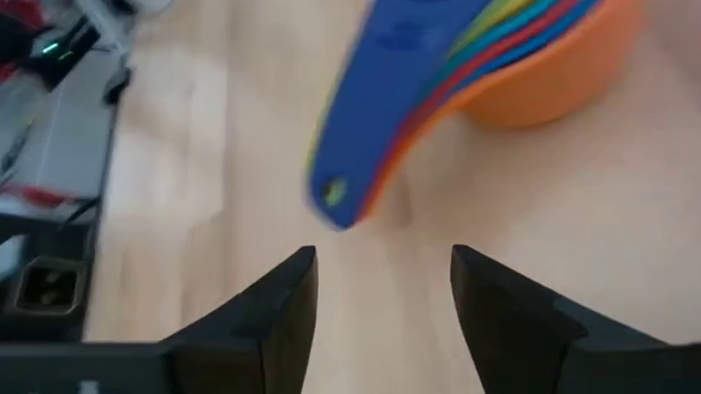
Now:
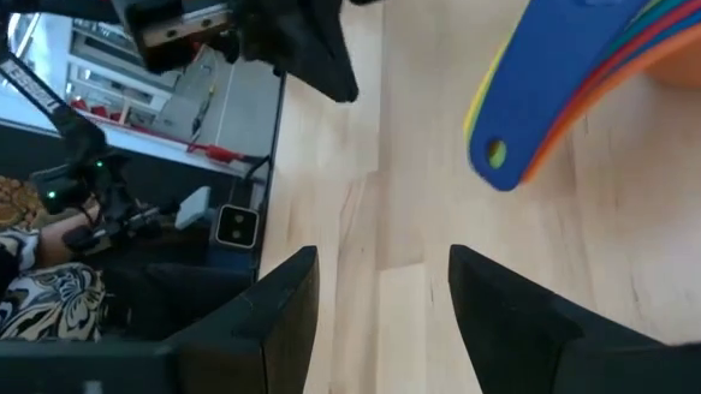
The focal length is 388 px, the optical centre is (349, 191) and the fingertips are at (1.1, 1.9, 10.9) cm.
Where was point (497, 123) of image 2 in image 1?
[335, 160]
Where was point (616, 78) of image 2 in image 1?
[435, 116]
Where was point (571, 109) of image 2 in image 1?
[399, 146]
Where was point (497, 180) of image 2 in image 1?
[336, 219]
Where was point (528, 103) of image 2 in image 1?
[362, 139]
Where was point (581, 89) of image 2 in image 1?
[406, 127]
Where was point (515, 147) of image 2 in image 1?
[354, 183]
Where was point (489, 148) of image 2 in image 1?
[326, 187]
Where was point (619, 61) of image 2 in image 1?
[437, 101]
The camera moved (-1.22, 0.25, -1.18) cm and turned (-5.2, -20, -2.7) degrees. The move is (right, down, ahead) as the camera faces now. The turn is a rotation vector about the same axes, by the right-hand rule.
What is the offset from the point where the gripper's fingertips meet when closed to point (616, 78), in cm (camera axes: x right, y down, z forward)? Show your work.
In image 1: (435, 116)
Lens distortion: small, but the shift is too small to rely on once the turn is undone
Depth by eye ≈ 11.9 cm
Right of the camera = (x - centre x) * depth / focal length = (616 - 349) * 11.9 / 388 = 8.2 cm
Down from the camera = (y - centre y) * depth / focal length = (78 - 191) * 11.9 / 388 = -3.5 cm
Offset = (right, down, depth) - fingertips = (8.2, -3.5, 11.9) - (1.1, 1.9, 10.9) = (7.1, -5.4, 1.0) cm
If I closed now, would that point be between the fingertips? no
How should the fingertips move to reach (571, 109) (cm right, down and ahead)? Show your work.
In image 1: (399, 146)
Lens distortion: small, but the shift is too small to rely on once the turn is undone
Depth by eye ≈ 12.3 cm
Right of the camera = (x - centre x) * depth / focal length = (571 - 349) * 12.3 / 388 = 7.0 cm
Down from the camera = (y - centre y) * depth / focal length = (109 - 191) * 12.3 / 388 = -2.6 cm
Offset = (right, down, depth) - fingertips = (7.0, -2.6, 12.3) - (1.1, 1.9, 10.9) = (5.9, -4.5, 1.4) cm
If I closed now, would that point be between the fingertips? no
